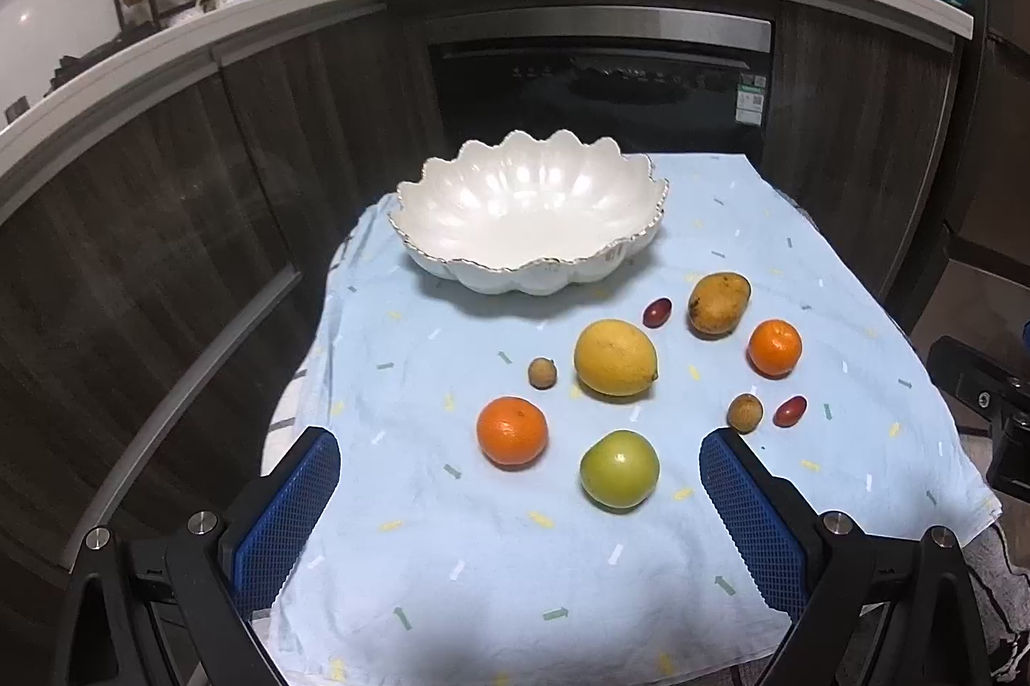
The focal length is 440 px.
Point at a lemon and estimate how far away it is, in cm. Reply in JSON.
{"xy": [615, 357], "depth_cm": 28.9}
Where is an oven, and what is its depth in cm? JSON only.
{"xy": [596, 92], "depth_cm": 65.0}
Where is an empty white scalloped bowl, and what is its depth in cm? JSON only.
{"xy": [524, 210], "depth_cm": 51.1}
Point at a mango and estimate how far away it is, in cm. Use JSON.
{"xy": [719, 303], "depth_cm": 32.9}
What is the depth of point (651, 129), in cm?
65.9
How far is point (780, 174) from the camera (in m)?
0.608
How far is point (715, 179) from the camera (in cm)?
53.5
